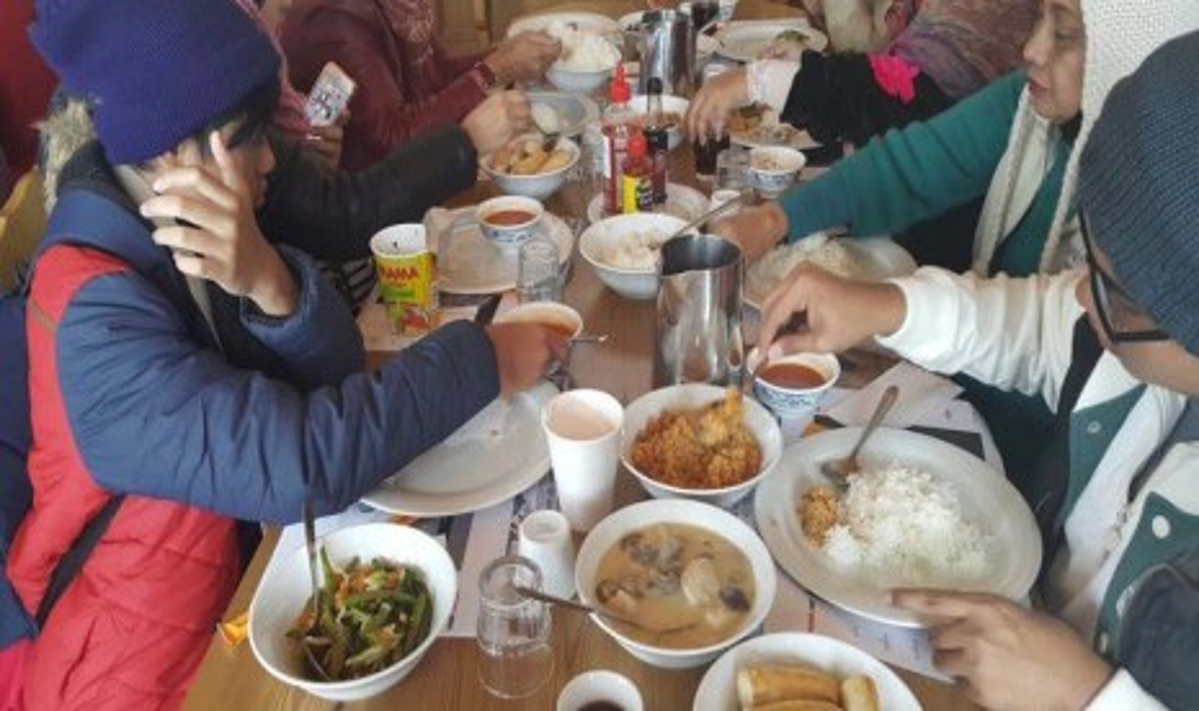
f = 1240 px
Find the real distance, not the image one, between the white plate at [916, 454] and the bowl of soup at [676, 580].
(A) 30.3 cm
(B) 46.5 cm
(A)

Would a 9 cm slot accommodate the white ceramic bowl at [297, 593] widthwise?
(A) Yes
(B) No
(B)

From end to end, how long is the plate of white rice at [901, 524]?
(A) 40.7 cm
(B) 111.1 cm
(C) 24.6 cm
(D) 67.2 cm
(C)

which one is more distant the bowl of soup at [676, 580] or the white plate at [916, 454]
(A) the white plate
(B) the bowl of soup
(A)

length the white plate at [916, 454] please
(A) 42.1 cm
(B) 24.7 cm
(B)

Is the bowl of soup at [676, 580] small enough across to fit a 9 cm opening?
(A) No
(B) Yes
(A)

